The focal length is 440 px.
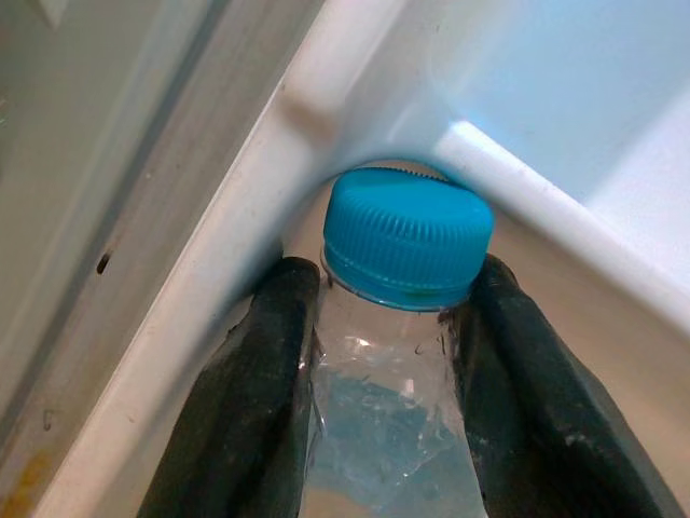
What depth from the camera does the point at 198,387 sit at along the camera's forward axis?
63 millimetres

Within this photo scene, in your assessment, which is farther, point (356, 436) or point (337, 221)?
point (356, 436)

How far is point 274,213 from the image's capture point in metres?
0.074

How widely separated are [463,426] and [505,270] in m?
0.036

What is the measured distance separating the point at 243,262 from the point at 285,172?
0.018m

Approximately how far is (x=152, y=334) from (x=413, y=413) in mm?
53

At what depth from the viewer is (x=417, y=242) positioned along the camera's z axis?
2.71 inches

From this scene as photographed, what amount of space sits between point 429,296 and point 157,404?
0.171 ft

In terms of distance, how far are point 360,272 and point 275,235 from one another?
17 mm

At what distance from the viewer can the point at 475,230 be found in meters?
0.073

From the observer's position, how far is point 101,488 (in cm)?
8.4

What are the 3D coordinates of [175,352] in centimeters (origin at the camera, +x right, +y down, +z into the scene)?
(-2.9, 1.7, 7.5)

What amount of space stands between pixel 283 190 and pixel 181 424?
0.038 metres

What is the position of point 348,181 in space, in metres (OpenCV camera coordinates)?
(0.001, -0.012, 0.074)

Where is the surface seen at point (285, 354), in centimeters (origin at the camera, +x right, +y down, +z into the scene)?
(-0.9, 1.5, 6.4)

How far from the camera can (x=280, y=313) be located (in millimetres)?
68

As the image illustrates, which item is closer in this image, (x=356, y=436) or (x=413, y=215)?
(x=413, y=215)

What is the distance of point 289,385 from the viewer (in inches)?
2.40

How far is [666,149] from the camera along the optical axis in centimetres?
10.1

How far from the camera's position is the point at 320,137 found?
7.0 centimetres
